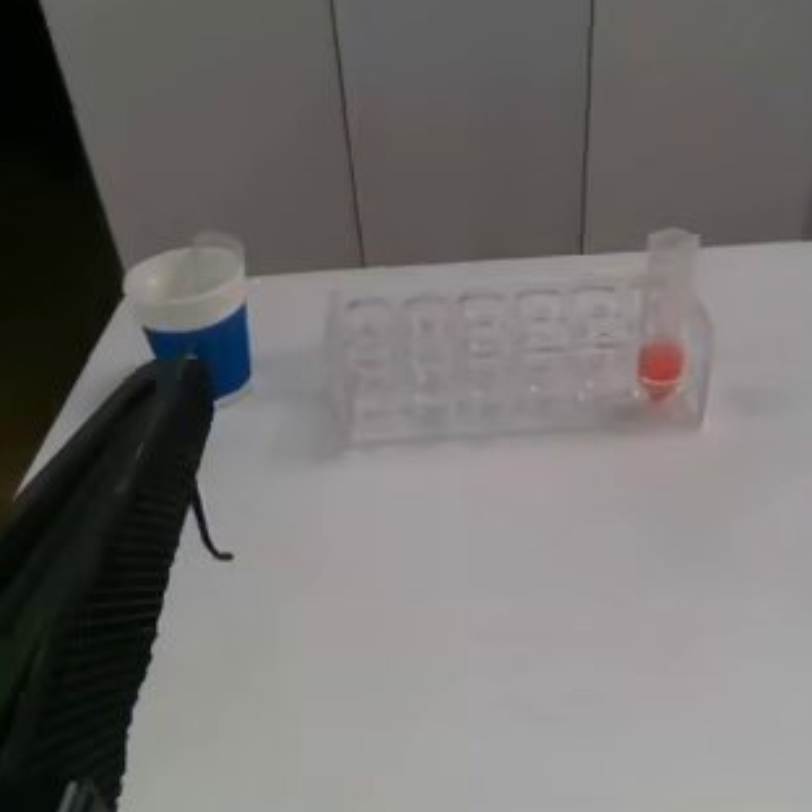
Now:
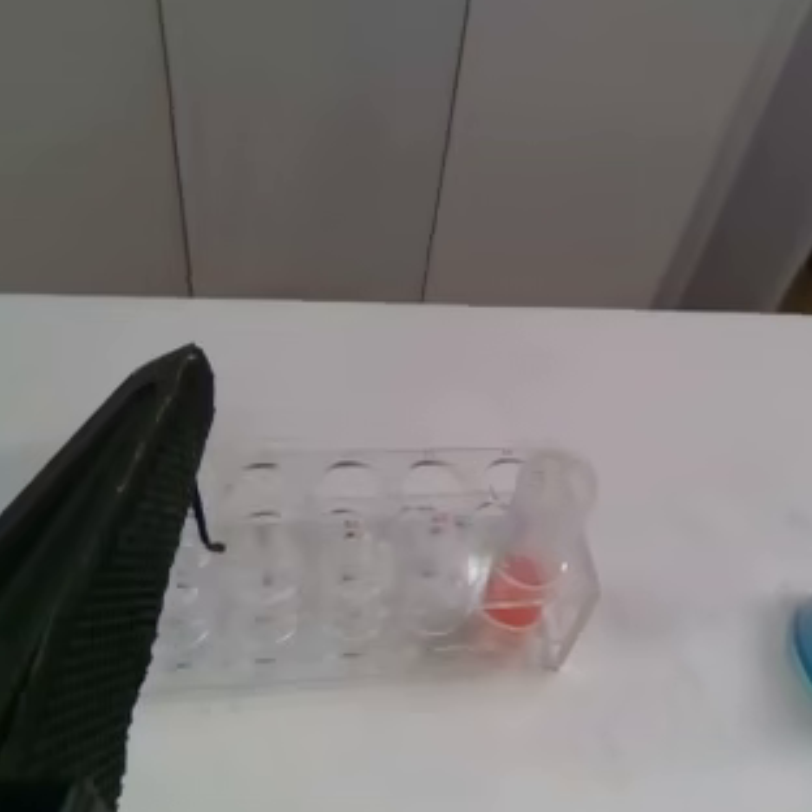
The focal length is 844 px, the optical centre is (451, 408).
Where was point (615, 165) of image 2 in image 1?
[729, 215]
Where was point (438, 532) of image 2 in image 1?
[599, 321]
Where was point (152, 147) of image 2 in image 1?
[345, 259]
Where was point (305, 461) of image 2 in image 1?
[505, 291]
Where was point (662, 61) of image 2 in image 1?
[754, 118]
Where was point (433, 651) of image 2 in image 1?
[605, 420]
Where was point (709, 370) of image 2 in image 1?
[803, 268]
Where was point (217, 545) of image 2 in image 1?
[454, 332]
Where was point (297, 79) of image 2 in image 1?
[456, 189]
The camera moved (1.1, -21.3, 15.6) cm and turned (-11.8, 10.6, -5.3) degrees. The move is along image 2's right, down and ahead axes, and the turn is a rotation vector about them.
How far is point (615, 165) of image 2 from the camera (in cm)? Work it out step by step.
Same point in image 1: (729, 215)
Lens distortion: small
Corrected for the turn = (729, 215) rotated by (11.8, -10.6, 5.3) degrees = (601, 55)
Shift in y = 55 − 165 = -110 px
Pixels from centre = 55 − 408 = -353 px
Depth = (focal length × move down − pixels from centre × move ahead) ÷ shift = (844 × (-21.3) − (-353) × 15.6) ÷ (-110) = (-17977.2 − (-5506.8)) ÷ (-110) = -12470.4 ÷ (-110) = 113.4 cm
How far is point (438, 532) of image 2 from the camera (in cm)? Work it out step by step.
Same point in image 1: (599, 321)
Lens distortion: small
Corrected for the turn = (599, 321) rotated by (11.8, -10.6, 5.3) degrees = (460, 149)
Shift in y = 149 − 532 = -383 px
Pixels from centre = 149 − 408 = -259 px
Depth = (focal length × move down − pixels from centre × move ahead) ÷ shift = (844 × (-21.3) − (-259) × 15.6) ÷ (-383) = (-17977.2 − (-4040.4)) ÷ (-383) = -13936.8 ÷ (-383) = 36.4 cm
